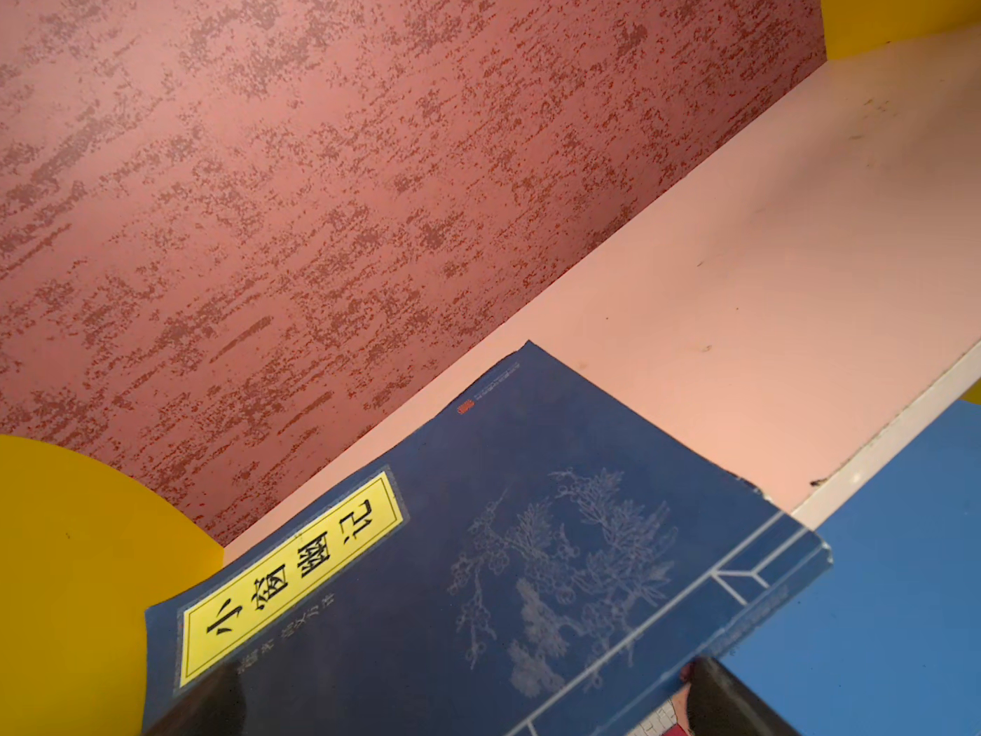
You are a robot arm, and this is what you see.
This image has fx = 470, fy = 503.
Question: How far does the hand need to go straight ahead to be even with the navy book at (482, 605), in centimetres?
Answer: Depth-wise, along the approach, the navy book at (482, 605) lies in front of the fingers by 2.9 cm.

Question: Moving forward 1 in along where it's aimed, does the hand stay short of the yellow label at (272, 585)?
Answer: yes

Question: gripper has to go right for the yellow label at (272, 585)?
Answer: no

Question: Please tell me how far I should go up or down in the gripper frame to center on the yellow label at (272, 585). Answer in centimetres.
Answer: The TCP, moving up or down in the tool frame to center on the yellow label at (272, 585), needs to go 4.2 cm down.

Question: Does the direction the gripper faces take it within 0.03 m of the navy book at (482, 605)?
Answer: yes

